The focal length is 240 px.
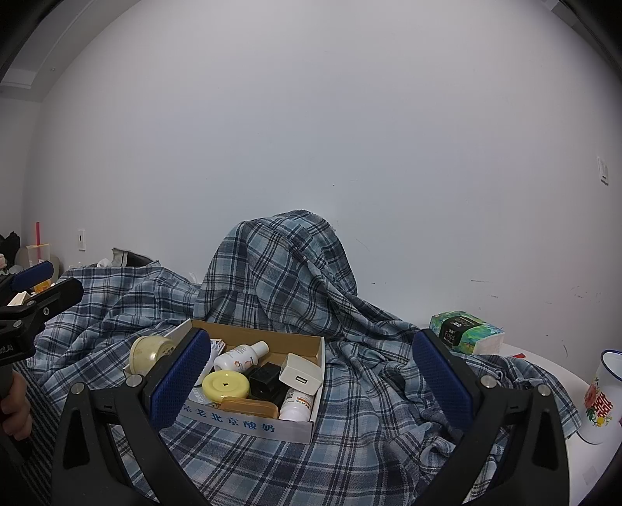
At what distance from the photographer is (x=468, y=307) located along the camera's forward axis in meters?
0.47

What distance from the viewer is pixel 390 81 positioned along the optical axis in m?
0.42

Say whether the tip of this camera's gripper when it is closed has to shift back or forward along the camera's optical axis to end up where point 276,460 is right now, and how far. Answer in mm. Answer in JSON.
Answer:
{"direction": "forward", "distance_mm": 41}

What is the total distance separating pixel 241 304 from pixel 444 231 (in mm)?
441

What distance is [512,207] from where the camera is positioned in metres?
0.42

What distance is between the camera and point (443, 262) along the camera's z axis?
1.553 feet

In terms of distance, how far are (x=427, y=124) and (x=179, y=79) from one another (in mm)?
718

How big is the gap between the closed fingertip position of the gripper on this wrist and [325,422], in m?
0.18

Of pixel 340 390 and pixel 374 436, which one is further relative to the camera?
pixel 340 390

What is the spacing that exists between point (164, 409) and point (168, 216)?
634 millimetres

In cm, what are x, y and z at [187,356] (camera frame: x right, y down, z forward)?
(-4.8, 3.8, 7.9)

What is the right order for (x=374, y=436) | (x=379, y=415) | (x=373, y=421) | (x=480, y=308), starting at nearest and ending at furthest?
(x=374, y=436), (x=373, y=421), (x=379, y=415), (x=480, y=308)

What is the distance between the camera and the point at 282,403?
0.24m

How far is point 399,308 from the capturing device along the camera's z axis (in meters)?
0.51

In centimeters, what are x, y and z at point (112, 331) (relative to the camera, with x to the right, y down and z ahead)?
(-36.6, 13.2, 31.6)

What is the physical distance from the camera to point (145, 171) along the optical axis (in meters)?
0.56

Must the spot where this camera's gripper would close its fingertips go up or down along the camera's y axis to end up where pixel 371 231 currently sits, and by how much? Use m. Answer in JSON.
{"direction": "up", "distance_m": 0.098}

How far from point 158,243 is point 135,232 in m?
0.12

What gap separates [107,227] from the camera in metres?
0.62

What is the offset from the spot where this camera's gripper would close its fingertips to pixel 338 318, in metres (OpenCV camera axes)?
(0.046, 0.060, 0.259)

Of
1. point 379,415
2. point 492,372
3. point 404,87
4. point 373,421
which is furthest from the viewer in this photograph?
point 404,87

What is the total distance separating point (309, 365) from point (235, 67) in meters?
0.71

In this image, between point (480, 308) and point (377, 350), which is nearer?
point (377, 350)

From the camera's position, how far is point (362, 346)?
0.35m

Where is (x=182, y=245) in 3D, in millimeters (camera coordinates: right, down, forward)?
(-337, -39, 567)

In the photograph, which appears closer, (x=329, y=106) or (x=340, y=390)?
(x=340, y=390)

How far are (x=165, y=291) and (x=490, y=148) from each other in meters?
0.80
